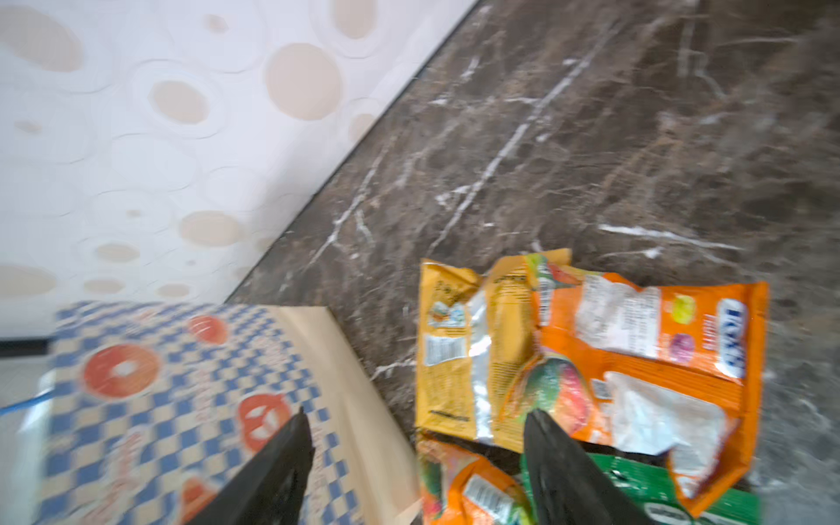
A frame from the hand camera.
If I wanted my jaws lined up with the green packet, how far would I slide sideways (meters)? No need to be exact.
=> 0.15 m to the right.
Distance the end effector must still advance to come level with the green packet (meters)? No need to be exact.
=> 0.05 m.
